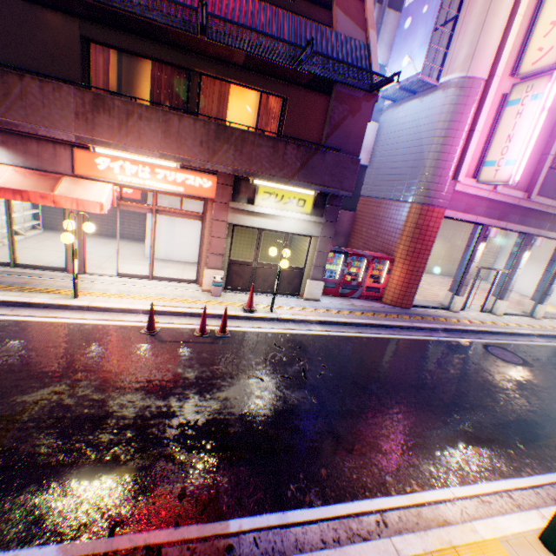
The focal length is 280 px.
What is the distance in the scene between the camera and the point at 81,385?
5.29m

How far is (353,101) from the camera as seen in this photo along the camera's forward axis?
8.46 m

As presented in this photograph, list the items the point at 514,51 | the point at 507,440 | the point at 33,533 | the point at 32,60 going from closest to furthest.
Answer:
the point at 33,533
the point at 507,440
the point at 32,60
the point at 514,51

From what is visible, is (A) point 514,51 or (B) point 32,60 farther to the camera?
(A) point 514,51

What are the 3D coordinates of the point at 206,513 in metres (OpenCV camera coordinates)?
(-0.94, 3.10, 3.66)

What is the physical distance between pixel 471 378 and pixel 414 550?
621 cm

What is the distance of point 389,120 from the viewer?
13680 mm

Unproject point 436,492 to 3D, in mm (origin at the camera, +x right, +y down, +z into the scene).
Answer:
(2600, 3512, 4559)

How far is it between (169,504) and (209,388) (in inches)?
88.8

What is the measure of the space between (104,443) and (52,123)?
7463mm

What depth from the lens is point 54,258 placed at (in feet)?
34.6

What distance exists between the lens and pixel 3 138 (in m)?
7.59

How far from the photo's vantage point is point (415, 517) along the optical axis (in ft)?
13.4

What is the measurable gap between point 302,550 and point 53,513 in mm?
3070

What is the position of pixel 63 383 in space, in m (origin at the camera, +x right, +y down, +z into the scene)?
(-4.05, 1.99, 5.25)

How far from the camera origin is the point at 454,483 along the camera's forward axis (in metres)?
4.78

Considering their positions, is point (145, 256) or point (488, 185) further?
point (145, 256)

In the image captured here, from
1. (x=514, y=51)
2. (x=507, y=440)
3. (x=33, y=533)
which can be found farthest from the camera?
(x=514, y=51)

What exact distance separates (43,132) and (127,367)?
20.3 feet

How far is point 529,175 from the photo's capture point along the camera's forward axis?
11.8m

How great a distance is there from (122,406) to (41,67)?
9069 mm

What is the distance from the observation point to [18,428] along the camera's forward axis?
4.27m

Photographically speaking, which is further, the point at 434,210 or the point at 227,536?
the point at 434,210
